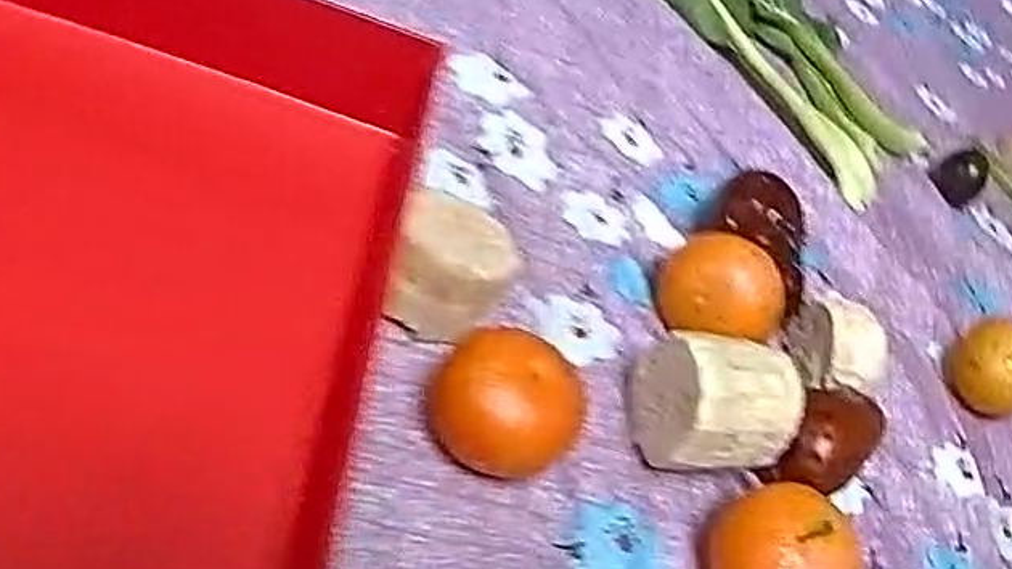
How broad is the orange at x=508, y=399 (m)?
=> 0.032 meters
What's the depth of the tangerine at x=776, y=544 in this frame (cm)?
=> 20.8 centimeters
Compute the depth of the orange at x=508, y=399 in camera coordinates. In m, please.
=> 0.205 meters
